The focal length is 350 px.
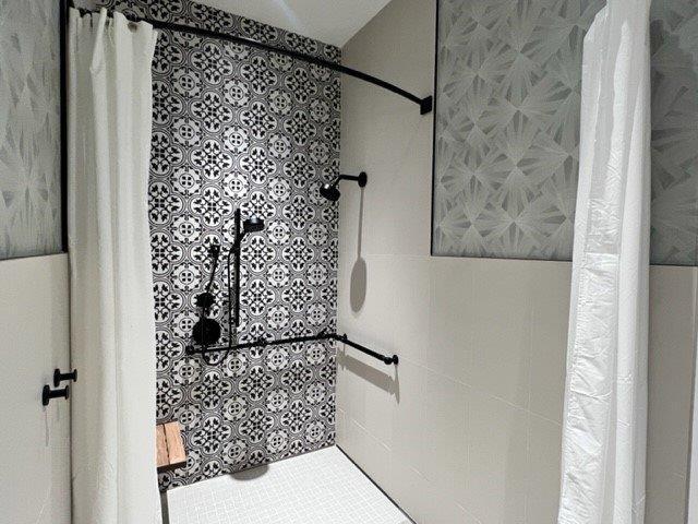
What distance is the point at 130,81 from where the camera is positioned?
42.3 inches

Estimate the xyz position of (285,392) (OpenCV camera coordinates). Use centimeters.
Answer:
(-35, 72, 196)

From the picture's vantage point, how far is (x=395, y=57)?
1646mm

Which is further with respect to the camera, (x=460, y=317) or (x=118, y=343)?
(x=460, y=317)

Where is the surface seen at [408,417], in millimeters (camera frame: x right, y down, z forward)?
(259, 677, 1545)

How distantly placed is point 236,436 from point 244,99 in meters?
1.72

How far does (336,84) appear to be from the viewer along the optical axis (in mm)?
2020

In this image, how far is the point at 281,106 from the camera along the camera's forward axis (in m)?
1.88

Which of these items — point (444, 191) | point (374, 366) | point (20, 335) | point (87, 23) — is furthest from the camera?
point (374, 366)

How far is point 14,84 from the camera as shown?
0.66 meters

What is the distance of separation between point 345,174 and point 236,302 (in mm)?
920

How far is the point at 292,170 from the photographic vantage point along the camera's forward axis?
1.92 meters

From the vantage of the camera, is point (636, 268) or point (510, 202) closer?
point (636, 268)

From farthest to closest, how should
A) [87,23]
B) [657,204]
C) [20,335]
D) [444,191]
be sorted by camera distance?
[444,191], [87,23], [657,204], [20,335]

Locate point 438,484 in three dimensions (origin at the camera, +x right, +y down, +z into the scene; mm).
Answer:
(351, 866, 1384)

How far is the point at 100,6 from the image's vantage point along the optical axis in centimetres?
150

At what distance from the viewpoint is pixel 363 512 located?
158 cm

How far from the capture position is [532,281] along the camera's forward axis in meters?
1.07

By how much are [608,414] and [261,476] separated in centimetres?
165

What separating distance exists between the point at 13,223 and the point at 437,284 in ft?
4.05

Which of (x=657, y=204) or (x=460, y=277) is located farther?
(x=460, y=277)

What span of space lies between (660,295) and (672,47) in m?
0.55

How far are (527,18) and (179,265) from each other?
166cm
